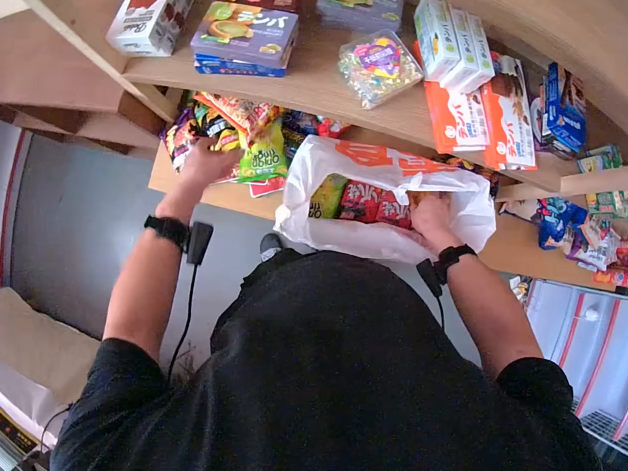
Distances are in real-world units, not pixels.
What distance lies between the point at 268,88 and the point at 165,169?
44.0 centimetres

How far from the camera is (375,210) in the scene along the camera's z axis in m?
0.716

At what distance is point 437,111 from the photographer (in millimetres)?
462

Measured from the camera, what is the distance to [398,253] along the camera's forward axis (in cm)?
55.7

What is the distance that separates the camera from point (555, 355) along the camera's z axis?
154.7cm

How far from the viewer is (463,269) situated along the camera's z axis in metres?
0.467

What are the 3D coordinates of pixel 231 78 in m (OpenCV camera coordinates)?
(-0.139, -0.255, 0.447)

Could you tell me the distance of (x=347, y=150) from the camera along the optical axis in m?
0.600

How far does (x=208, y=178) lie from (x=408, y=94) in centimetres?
37.5

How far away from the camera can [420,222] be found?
22.63 inches

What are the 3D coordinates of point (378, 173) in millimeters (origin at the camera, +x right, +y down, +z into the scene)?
(122, -117, 566)

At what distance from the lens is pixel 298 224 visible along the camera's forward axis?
0.546m

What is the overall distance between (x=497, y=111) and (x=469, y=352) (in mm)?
448

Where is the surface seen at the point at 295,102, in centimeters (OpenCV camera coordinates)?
(-3.3, -21.7, 46.8)

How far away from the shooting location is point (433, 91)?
46.1 cm

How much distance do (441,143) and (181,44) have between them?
514 millimetres

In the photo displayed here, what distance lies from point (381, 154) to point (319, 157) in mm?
169
